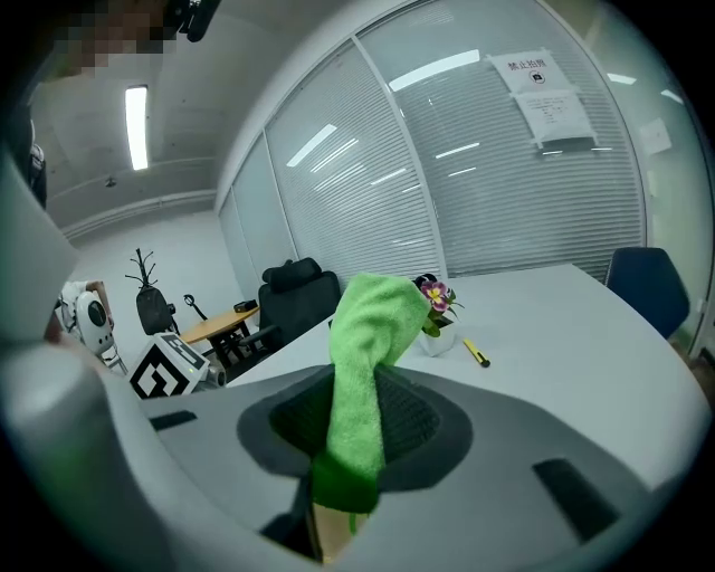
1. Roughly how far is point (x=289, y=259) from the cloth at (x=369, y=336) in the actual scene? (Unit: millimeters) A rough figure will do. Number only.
1369
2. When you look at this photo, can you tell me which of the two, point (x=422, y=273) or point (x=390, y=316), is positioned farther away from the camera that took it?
point (x=422, y=273)
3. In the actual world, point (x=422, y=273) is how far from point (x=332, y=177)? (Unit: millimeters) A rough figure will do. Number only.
782
